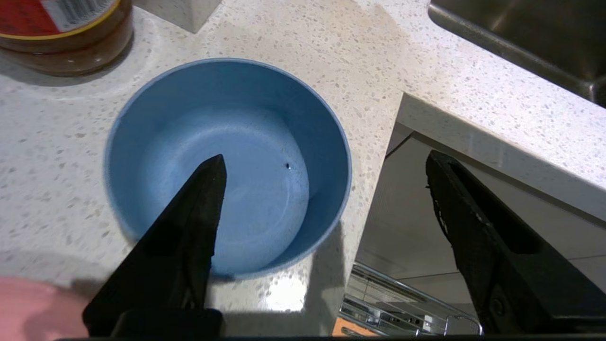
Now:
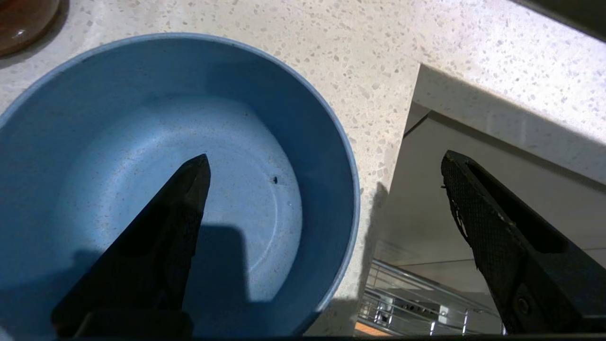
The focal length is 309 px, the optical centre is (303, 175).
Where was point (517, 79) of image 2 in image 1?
[480, 108]
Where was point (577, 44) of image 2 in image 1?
[530, 82]
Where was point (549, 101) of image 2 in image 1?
[505, 127]
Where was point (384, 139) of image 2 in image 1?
[373, 149]
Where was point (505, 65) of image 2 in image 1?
[471, 96]
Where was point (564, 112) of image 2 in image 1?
[517, 136]
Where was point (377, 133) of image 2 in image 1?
[367, 145]
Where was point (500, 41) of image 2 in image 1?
[468, 78]
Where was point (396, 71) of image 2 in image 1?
[383, 97]
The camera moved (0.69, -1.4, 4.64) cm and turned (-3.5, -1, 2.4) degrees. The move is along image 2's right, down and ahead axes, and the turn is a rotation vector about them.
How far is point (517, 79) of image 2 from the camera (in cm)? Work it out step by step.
In image 1: (480, 108)
Lens distortion: small
Without the rotation = (480, 108) rotated by (3.5, 1, -2.4) degrees = (487, 79)
Parallax in x = 487 - 517 = -30 px
Pixels from centre = 487 - 303 = 184 px
Depth = (focal length × move right - pixels from centre × move ahead) / parallax = (309 × 0.69 - 184 × 4.64) / (-30) = (213.21 - 853.76) / (-30) = -640.55 / (-30) = 21.4 cm
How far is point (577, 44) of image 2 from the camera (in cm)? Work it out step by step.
In image 1: (530, 82)
Lens distortion: small
Without the rotation = (530, 82) rotated by (3.5, 1, -2.4) degrees = (539, 50)
Parallax in x = 539 - 577 = -38 px
Pixels from centre = 539 - 303 = 236 px
Depth = (focal length × move right - pixels from centre × move ahead) / parallax = (309 × 0.69 - 236 × 4.64) / (-38) = (213.21 - 1095.04) / (-38) = -881.83 / (-38) = 23.2 cm
